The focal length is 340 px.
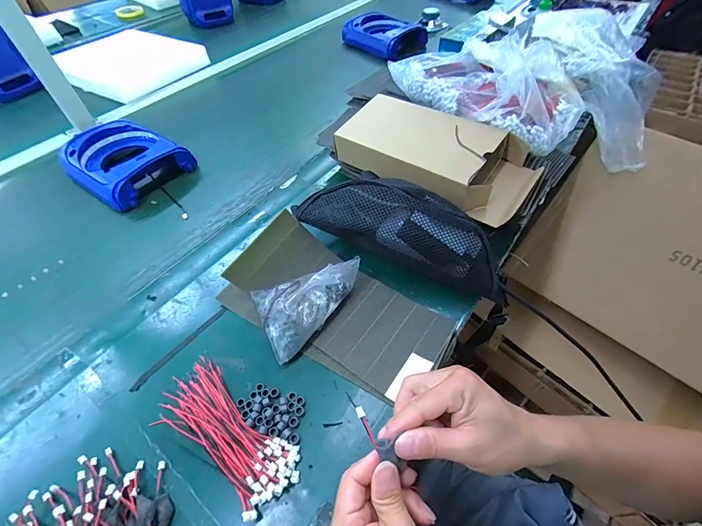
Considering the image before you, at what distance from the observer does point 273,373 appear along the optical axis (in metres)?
0.397

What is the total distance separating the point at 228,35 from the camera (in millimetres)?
1184

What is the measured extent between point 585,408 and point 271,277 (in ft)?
2.327

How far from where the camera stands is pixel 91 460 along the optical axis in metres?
0.343

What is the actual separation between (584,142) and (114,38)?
1.223 m

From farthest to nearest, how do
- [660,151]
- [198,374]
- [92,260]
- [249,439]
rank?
[660,151] → [92,260] → [198,374] → [249,439]

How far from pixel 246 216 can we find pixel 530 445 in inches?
19.29

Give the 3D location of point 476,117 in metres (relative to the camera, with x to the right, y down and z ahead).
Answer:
(0.186, -0.215, 0.497)

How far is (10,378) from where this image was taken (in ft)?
1.345

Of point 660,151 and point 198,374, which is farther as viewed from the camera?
point 660,151

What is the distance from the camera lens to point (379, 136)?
0.519 meters

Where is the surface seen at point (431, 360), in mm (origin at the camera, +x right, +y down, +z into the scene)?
(91, 110, 382)

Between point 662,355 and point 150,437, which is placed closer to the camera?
point 150,437

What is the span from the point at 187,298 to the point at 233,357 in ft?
0.399

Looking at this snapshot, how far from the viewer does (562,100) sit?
1.587 ft

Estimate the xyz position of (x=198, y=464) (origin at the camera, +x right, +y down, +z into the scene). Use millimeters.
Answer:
(-155, 205, 343)

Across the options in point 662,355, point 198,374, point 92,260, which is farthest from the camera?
point 662,355

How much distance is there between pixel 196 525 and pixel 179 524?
17mm

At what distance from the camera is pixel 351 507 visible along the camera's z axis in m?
0.237

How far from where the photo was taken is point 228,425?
13.97 inches

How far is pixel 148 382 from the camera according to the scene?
0.400 m

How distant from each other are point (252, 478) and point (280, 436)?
4.4 cm
